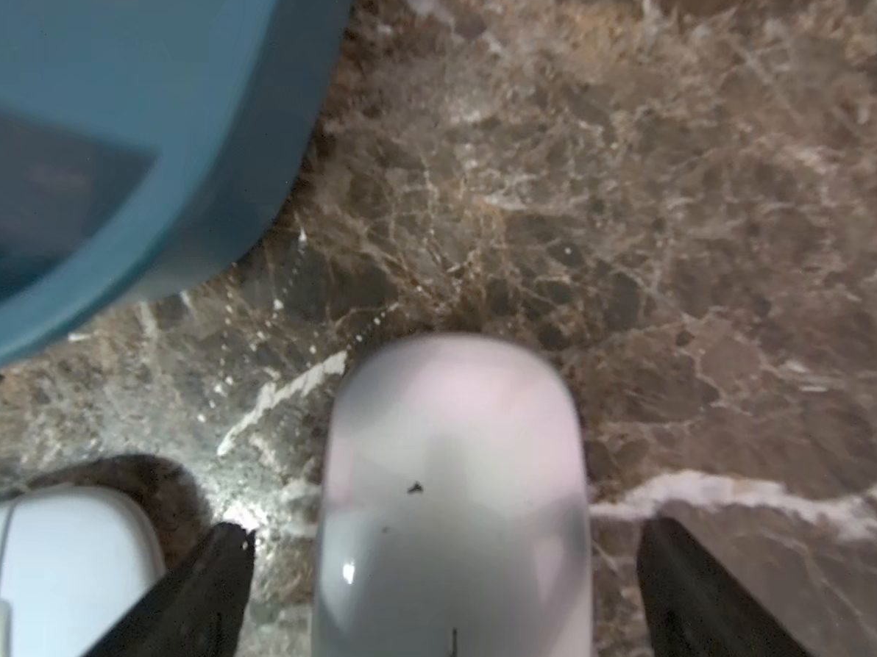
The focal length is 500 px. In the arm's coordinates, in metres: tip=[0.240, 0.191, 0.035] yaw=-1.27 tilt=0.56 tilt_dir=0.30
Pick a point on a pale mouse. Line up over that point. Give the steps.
Pale mouse: at (455, 514)
Spot straight below the gripper: (442, 546)
Gap right in the image ≈ 0.003 m
Gap up in the image ≈ 0.005 m
Image right, in the arm's axes = (cos(yaw), sin(yaw)) = (cos(-1.27), sin(-1.27)) = (0.296, -0.955)
Image up, in the arm's axes = (-sin(yaw), cos(yaw)) = (0.955, 0.296)
Move = gap right · image right + gap up · image up = 0.003 · (0.296, -0.955) + 0.005 · (0.955, 0.296) = (0.006, -0.001) m
Goal = tip + move = (0.240, 0.191) + (0.006, -0.001) = (0.246, 0.190) m
Length of the move = √(0.006² + (-0.001)²) = 0.006 m
Already lined up (within 0.02 m)? 0.006 < 0.02, so yes
